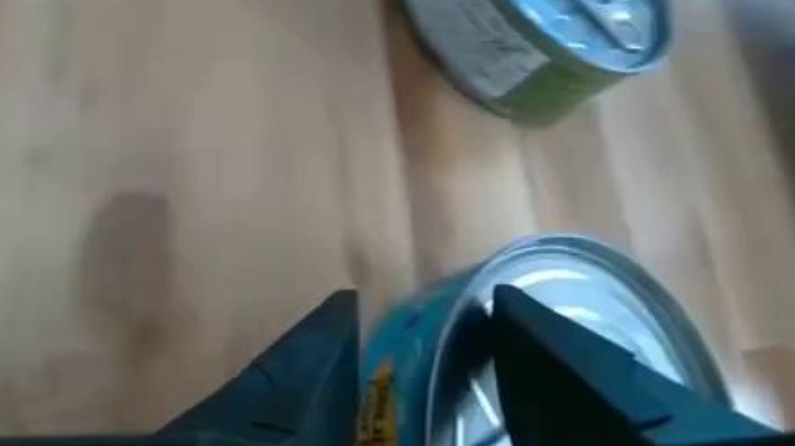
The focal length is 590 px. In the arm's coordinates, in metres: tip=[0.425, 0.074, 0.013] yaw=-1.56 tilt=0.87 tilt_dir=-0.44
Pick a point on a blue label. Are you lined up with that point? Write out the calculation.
Blue label: pixel (409, 342)
Spot straight below the gripper: (436, 313)
Gap right in the picture ≈ -0.005 m
Gap up in the picture ≈ -0.006 m
Picture right, in the arm's axes = (cos(yaw), sin(yaw)) = (cos(-1.56), sin(-1.56)) = (0.011, -1.000)
Picture up, in the arm's axes = (-sin(yaw), cos(yaw)) = (1.000, 0.011)
Move = gap right · picture right + gap up · picture up = -0.005 · (0.011, -1.000) + (-0.006) · (1.000, 0.011) = (-0.006, 0.005) m
New position = tip + move = (0.425, 0.074) + (-0.006, 0.005) = (0.419, 0.079) m
Distance to move = √((-0.006)² + 0.005²) = 0.008 m
Lined up (within 0.02 m)? 0.008 < 0.02, so yes
